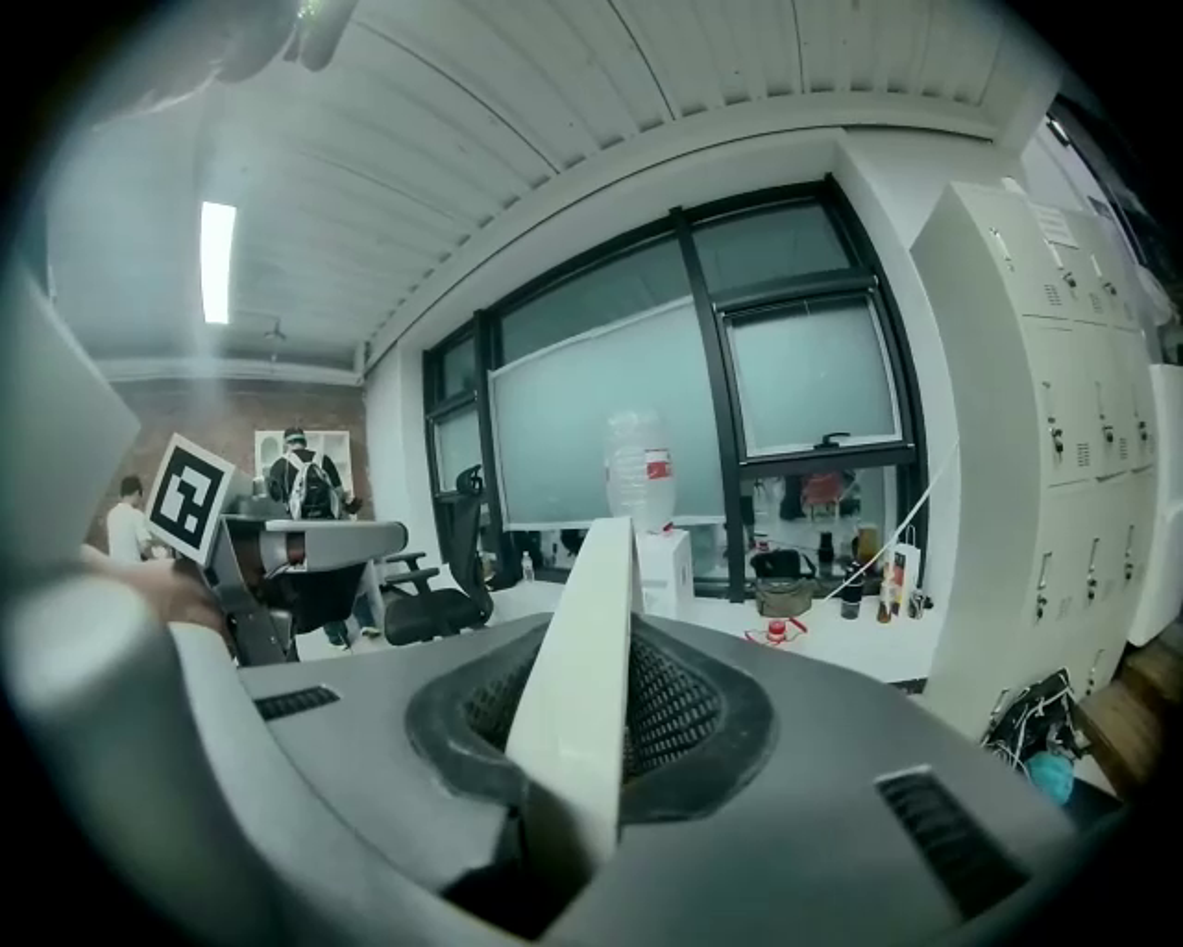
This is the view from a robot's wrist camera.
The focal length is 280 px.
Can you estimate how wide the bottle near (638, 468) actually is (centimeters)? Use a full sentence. From the image, the width of the bottle near (638, 468) is estimated at 22.8 centimeters.
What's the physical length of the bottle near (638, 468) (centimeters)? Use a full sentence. The longest measurement of the bottle near (638, 468) is around 42.0 centimeters.
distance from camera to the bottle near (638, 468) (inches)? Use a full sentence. The bottle near (638, 468) lies at roughly 37.0 inches from the camera.
